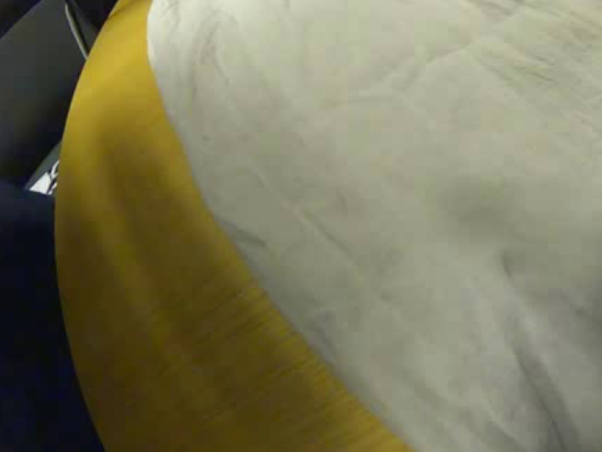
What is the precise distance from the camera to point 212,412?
173 mm

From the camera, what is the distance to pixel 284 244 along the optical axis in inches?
6.95

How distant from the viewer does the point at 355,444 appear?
14.0 centimetres

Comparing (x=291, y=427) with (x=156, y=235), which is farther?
(x=156, y=235)

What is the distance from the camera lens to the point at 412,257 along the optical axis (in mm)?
146

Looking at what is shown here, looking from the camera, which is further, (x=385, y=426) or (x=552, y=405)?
(x=385, y=426)

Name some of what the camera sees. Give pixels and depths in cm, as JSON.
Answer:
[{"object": "trousers", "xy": [595, 196], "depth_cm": 12.5}, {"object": "counter", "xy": [192, 377], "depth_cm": 18.3}]

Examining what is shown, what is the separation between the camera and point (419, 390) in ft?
0.422

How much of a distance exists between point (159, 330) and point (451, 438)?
0.141 m

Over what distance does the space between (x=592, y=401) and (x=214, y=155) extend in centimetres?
19.7

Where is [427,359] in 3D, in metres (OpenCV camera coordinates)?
(0.039, 0.047, 0.131)

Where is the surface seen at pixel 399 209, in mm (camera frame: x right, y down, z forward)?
(34, -6, 156)

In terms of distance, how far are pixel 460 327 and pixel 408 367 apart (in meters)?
0.023

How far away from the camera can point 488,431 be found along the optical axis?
0.369 ft

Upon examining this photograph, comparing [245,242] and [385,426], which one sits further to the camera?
[245,242]

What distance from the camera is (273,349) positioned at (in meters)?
0.167

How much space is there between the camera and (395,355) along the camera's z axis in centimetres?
13.7

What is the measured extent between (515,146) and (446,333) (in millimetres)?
80
